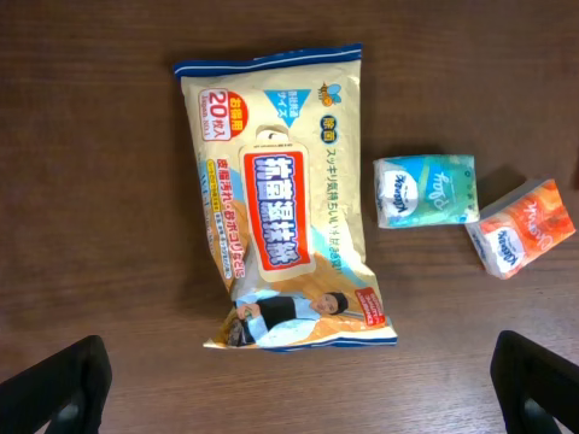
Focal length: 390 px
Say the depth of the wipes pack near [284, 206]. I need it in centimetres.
28.2 centimetres from the camera.
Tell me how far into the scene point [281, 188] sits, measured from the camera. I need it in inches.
I'd say 11.0 inches.
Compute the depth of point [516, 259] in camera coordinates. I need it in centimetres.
About 29.8 centimetres from the camera.
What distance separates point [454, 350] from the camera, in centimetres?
I'd say 32.1 centimetres.
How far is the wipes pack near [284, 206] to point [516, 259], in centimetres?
About 18.6 centimetres, straight-line.
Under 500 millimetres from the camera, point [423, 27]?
Yep
